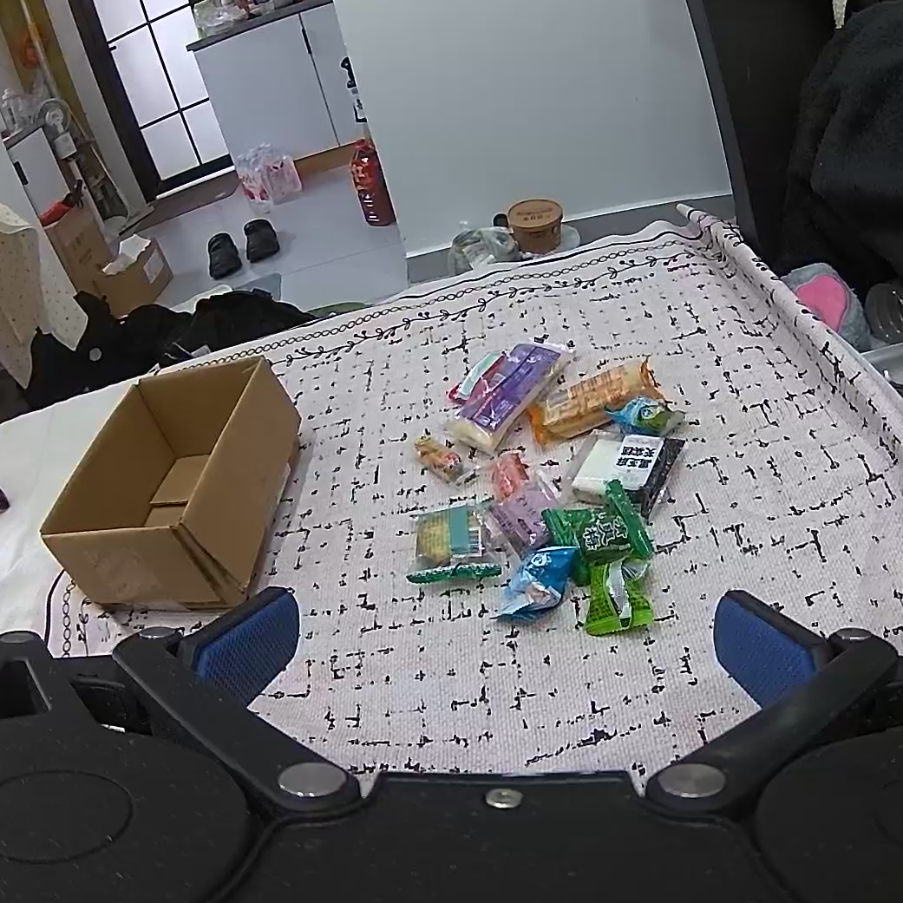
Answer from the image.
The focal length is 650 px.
### Would the blue packet located at (537,578) have a bigger row number than the orange-wrapped biscuit pack in an image array where row 0 is the top?
yes

### If the picture loses rows of pixels from its top, does the green packet located at (615,604) outlast the orange-wrapped biscuit pack?
yes

### If you stood behind the camera looking the way it points, which hand would be on the side of the orange-wrapped biscuit pack: left or right?
right

